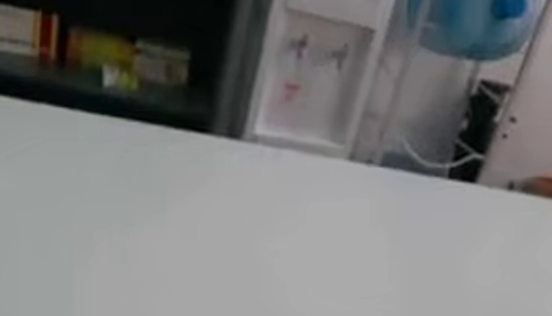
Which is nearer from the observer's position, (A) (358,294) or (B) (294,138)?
(A) (358,294)

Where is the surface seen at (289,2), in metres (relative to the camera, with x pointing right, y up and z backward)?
(0.036, 0.358, -1.485)

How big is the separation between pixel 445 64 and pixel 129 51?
0.976 metres

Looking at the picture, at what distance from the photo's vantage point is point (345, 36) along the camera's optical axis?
61.23 inches

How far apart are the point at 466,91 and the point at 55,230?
1.821 m

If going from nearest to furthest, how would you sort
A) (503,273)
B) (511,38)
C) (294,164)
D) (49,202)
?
(49,202) < (503,273) < (294,164) < (511,38)

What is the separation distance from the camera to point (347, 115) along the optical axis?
1662mm

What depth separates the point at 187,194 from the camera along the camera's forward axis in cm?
50.7

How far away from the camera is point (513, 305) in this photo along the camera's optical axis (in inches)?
18.12

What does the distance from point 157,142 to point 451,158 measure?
67.27 inches

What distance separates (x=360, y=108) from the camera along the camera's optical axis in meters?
1.644

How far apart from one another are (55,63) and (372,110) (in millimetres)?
930

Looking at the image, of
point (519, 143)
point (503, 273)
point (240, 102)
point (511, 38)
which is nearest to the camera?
point (503, 273)

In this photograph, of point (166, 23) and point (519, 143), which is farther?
point (519, 143)

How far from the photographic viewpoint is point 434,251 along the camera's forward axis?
513 millimetres

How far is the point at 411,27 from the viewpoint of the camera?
5.656 feet

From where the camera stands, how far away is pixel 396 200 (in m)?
0.590

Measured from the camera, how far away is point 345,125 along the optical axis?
1673 millimetres

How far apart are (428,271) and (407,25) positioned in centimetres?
140.3

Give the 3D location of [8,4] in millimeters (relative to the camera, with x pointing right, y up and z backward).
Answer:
(-700, 400, -1772)

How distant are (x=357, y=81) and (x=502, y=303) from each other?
47.22 inches

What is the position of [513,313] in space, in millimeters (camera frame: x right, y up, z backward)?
(182, -118, -449)

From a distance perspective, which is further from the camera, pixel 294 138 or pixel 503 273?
pixel 294 138
